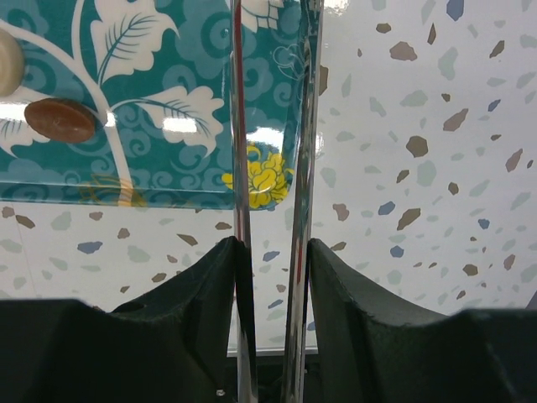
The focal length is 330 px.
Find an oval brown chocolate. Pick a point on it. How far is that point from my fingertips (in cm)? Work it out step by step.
Where the fingertips would meet: at (272, 246), depth: about 14.9 cm
Oval brown chocolate: at (64, 121), depth: about 19.6 cm
Ahead = object depth - fingertip depth = 19.6 - 14.9 = 4.7 cm
Right of the fingertips: about -12.6 cm
Down from the fingertips: about -6.9 cm
Total distance = sqrt(ahead^2 + right^2 + down^2) = sqrt(4.7^2 + (-12.6)^2 + (-6.9)^2) = 15.1 cm
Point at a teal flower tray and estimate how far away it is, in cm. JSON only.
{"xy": [144, 63], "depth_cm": 20.5}
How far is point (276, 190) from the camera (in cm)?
25.5
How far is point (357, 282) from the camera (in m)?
0.093
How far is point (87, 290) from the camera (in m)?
0.284
